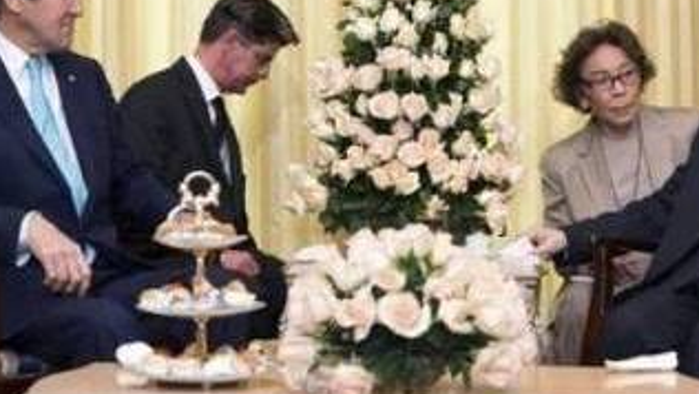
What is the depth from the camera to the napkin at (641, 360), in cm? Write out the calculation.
Edge pixels: (603, 364), (678, 360)
Actual size parallel to the image plane ≈ 14.9 cm
Size in pixels = √((678 − 603)² + (364 − 360)²) = 75 px
Focal length ≈ 1530 px
Distance = focal length × actual size / size in pixels = 1530 × 14.9 / 75 = 304.0 cm
